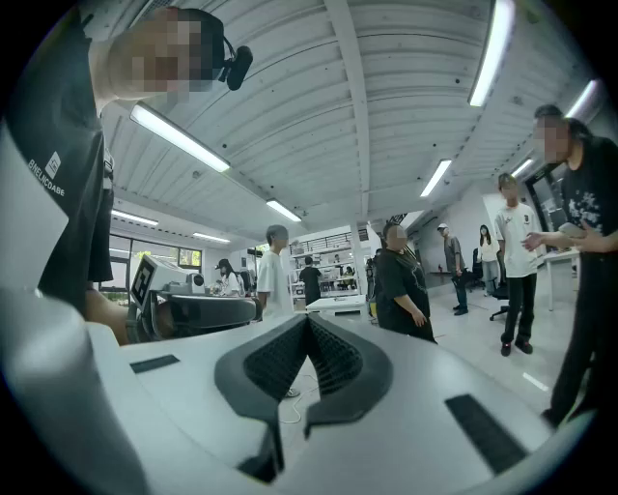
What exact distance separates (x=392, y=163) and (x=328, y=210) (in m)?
1.94

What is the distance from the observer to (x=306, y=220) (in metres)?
4.31

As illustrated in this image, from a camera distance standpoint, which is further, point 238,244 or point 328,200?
point 238,244

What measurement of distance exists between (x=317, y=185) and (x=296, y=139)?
3.662 feet

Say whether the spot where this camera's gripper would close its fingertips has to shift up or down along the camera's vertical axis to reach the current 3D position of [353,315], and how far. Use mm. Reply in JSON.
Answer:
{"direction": "down", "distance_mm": 1707}

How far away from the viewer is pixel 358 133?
1.51 m

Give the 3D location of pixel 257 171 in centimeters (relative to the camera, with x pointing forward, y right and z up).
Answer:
(213.2, -84.6, 117.3)

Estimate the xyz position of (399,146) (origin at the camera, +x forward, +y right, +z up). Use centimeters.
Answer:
(177.8, 136.5, 149.9)

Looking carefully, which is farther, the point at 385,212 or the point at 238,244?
the point at 238,244

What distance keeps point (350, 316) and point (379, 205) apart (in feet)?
9.92

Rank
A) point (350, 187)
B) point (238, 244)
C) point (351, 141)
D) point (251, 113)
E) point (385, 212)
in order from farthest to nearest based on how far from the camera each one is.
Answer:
point (238, 244)
point (385, 212)
point (350, 187)
point (351, 141)
point (251, 113)

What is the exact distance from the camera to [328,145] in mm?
1817

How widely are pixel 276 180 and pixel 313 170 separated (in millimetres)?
663

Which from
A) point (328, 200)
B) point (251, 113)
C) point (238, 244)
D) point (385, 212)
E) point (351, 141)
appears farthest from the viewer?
point (238, 244)

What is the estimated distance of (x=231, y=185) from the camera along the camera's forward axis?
2313 mm

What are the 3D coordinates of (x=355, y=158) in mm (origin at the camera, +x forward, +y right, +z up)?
(2081, 734, 1383)

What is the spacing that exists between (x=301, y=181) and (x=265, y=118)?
1328mm

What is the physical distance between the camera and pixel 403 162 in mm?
2131

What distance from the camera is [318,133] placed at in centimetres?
161.4

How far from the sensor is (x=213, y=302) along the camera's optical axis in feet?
0.41

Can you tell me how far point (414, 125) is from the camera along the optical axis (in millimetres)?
1369

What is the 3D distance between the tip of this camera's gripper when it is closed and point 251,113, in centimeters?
194.7

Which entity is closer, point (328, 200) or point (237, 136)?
point (237, 136)

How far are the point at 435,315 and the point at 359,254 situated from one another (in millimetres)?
2424

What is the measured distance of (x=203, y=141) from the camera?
4.452 ft

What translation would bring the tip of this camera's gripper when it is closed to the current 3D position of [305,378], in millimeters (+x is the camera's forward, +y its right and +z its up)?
(1166, -41, -1422)

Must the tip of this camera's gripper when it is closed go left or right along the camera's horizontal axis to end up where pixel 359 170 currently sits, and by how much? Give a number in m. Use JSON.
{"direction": "right", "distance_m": 0.904}
